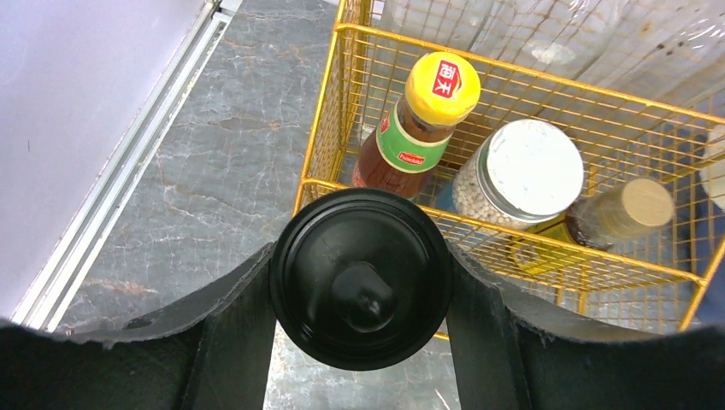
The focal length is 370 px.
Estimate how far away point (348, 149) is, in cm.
38.5
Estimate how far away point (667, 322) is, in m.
0.370
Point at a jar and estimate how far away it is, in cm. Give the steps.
Location: (517, 184)
Edge pixels: (484, 220), (563, 133)
Size in pixels = √((563 - 484)² + (220 - 133)²) = 118 px
True size ≈ 6.6 cm
Depth = focal length · true size / size in pixels = 370 · 6.6 / 118 = 20.7 cm
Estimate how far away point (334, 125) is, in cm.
29.0
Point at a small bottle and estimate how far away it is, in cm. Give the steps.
Location: (403, 147)
Edge pixels: (390, 110), (446, 145)
Size in pixels = √((446 - 390)² + (145 - 110)²) = 66 px
True size ≈ 3.5 cm
Depth = focal length · true size / size in pixels = 370 · 3.5 / 66 = 19.6 cm
